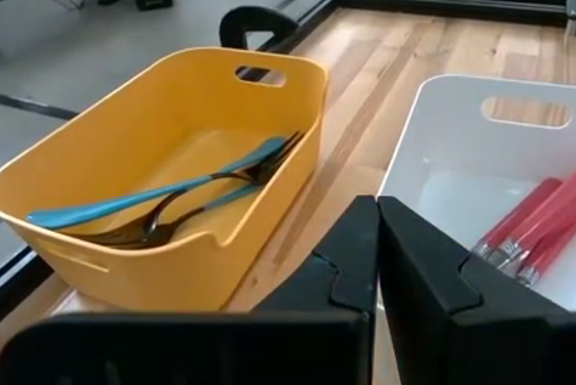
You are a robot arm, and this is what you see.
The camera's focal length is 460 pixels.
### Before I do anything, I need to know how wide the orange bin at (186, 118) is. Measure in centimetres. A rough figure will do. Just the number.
21

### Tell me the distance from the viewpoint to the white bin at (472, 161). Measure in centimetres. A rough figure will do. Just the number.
34

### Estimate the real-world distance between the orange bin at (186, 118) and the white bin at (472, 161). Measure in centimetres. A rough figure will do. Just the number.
24

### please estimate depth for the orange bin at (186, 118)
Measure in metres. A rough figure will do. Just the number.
0.40

